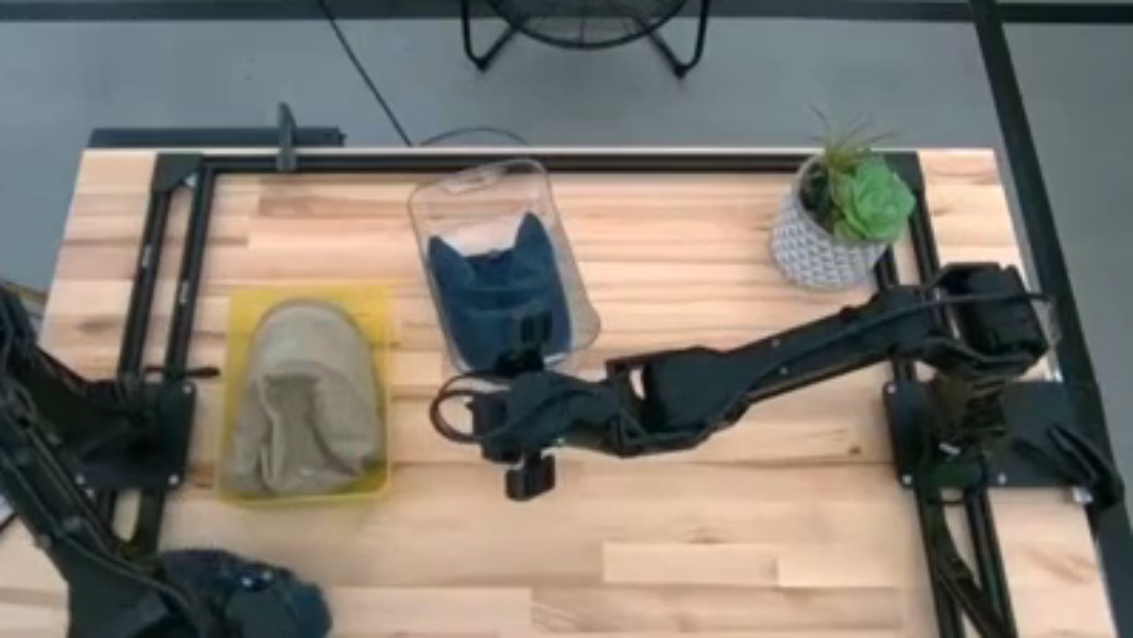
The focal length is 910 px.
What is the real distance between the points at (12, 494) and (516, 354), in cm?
41.9
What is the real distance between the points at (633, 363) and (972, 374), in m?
0.259
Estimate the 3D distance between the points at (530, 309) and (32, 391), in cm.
43.8
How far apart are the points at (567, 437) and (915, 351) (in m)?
0.268
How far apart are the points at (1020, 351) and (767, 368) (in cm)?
18.4
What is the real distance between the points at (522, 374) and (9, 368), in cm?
41.8
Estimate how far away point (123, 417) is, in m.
0.893
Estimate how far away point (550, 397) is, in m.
0.726
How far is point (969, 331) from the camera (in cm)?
69.4
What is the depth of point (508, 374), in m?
0.856
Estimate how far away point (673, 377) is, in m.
0.742
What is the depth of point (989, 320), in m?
0.681
